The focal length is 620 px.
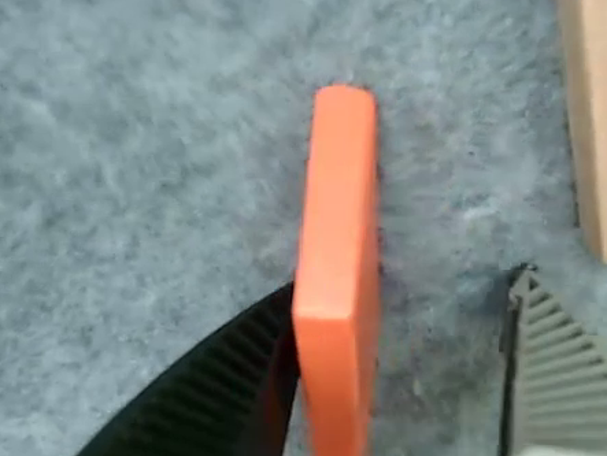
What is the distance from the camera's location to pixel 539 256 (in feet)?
0.376

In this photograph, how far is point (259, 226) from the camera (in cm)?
10.8

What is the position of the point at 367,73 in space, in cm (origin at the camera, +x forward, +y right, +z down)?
(9.3, 1.0, -2.4)

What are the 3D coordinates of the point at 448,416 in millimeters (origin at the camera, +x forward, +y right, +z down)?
(138, 32, 42)

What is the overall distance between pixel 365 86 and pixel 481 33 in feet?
0.063

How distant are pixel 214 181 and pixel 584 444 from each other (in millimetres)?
66

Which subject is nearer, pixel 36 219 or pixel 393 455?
pixel 36 219

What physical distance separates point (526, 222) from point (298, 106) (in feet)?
0.155

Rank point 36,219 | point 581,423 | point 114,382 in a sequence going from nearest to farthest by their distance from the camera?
1. point 581,423
2. point 36,219
3. point 114,382

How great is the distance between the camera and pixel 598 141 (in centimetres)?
9.2

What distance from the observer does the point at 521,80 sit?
9.5 centimetres

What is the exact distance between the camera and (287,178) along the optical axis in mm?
103

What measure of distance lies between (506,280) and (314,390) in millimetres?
44

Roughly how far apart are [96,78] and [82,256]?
33 millimetres

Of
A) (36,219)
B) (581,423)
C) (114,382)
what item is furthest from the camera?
(114,382)

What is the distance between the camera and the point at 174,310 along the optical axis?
0.117 meters

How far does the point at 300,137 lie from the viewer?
0.099m

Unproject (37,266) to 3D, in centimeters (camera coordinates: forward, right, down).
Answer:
(11.1, -4.6, 0.7)

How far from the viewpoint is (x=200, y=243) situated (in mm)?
109

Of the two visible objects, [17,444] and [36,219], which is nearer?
[36,219]

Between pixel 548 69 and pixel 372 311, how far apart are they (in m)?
0.049

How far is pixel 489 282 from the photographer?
11.7 cm
